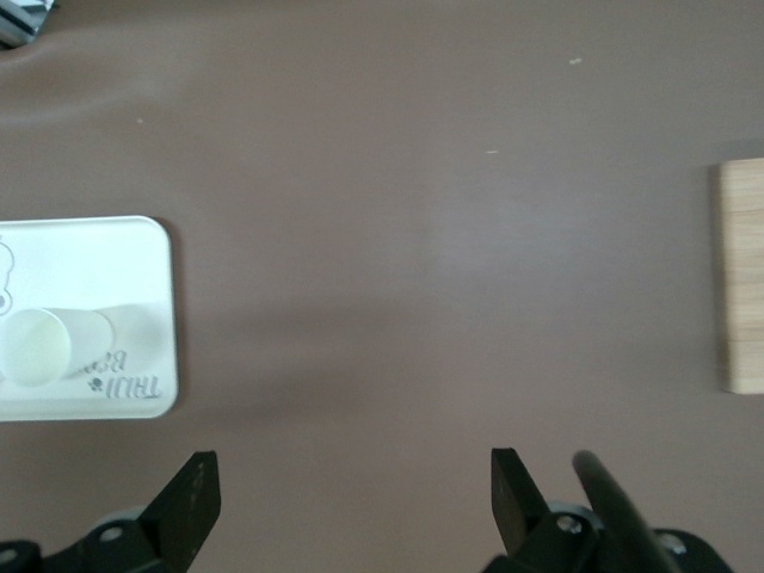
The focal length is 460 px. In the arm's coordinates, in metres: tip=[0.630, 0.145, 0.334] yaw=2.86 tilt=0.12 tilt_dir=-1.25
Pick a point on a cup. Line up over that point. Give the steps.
Cup: at (45, 343)
Spot straight below the gripper: (392, 337)
Gap right in the image ≈ -0.343 m
Gap up in the image ≈ 0.003 m
Image right, in the arm's axes = (cos(yaw), sin(yaw)) = (cos(2.86), sin(2.86)) = (-0.961, 0.278)
Image up, in the arm's axes = (-sin(yaw), cos(yaw)) = (-0.278, -0.961)
Move = gap right × image right + gap up × image up = -0.343 × (-0.961, 0.278) + 0.003 × (-0.278, -0.961) = (0.329, -0.098) m
Target = tip + move = (0.630, 0.145) + (0.329, -0.098) = (0.959, 0.047) m
Distance to move = √(0.329² + (-0.098)²) = 0.343 m
Lined up before the move (within 0.02 m)? 0.343 ≥ 0.02, so no
